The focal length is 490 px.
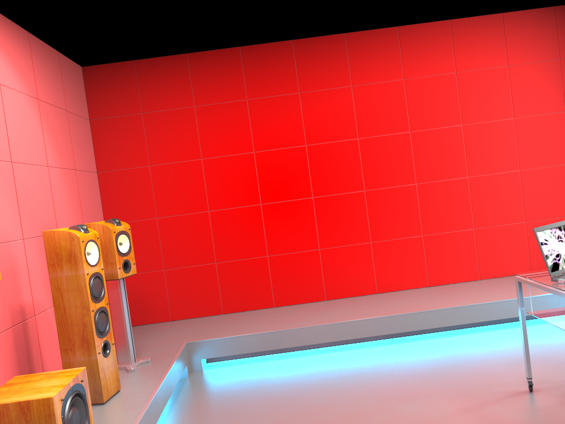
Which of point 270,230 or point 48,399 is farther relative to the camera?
point 270,230

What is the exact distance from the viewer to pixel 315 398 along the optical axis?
313 cm

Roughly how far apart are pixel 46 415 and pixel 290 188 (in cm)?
302

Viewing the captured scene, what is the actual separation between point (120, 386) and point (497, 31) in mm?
4428

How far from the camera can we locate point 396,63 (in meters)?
4.63

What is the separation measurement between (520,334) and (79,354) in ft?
10.4

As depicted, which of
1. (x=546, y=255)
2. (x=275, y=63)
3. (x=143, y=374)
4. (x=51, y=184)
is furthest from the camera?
(x=275, y=63)

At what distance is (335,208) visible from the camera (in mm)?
4675

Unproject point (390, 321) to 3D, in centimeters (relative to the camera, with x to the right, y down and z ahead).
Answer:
(87, 87, 391)

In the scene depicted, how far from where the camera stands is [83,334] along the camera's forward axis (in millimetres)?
2824

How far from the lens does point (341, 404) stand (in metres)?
3.00

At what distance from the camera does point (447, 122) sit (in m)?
4.66

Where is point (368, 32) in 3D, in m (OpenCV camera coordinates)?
(0.82, -1.70, 4.62)

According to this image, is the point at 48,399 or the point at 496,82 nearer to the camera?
the point at 48,399

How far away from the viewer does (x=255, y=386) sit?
3.46 metres

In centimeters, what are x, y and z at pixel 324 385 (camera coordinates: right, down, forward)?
(28, 118, 333)

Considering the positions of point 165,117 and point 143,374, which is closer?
point 143,374

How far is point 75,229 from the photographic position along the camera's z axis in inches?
113

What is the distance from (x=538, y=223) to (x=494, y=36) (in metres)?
1.83

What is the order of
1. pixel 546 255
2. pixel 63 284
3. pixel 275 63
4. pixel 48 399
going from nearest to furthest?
1. pixel 48 399
2. pixel 546 255
3. pixel 63 284
4. pixel 275 63

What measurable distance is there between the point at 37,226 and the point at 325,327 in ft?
7.39

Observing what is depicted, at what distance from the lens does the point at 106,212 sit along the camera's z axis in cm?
465

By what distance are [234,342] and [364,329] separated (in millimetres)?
1045
